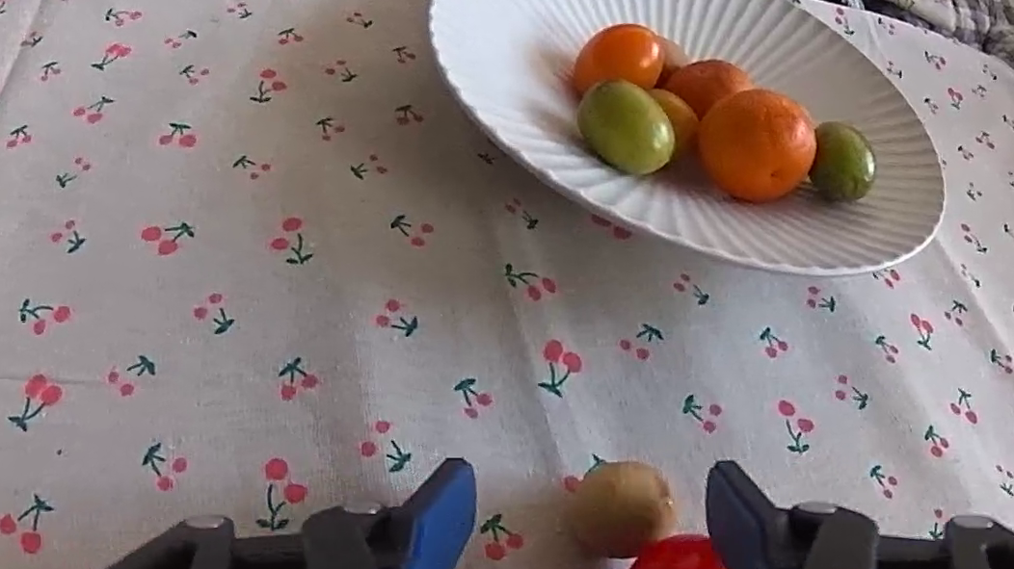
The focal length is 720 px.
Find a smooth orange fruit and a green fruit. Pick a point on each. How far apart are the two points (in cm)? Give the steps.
Smooth orange fruit: pixel (756, 135), depth: about 24.0 cm
Green fruit: pixel (622, 121), depth: about 23.1 cm
Gap across the image: about 4.7 cm
Depth gap = 24.0 - 23.1 = 0.9 cm
Straight-line distance = sqrt(gap across the image^2 + depth gap^2) = sqrt(4.7^2 + 0.9^2) = 4.8 cm
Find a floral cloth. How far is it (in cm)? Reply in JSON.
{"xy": [177, 244], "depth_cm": 19.3}
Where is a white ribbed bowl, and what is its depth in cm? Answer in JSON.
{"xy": [515, 9], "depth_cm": 27.2}
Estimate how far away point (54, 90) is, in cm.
21.3
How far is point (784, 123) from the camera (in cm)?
24.0
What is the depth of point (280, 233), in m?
0.21
